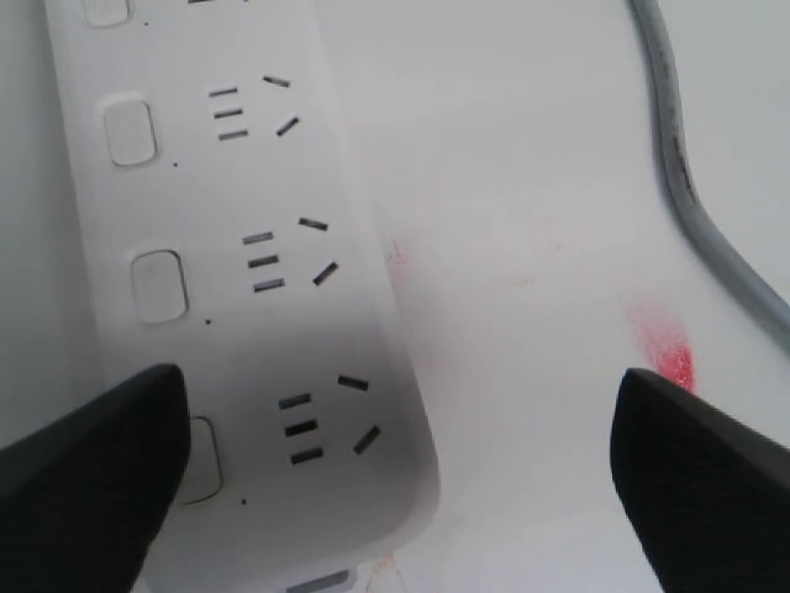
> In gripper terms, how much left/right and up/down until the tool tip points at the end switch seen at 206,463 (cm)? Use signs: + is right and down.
[-4, 1]
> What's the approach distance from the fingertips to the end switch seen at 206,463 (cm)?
1
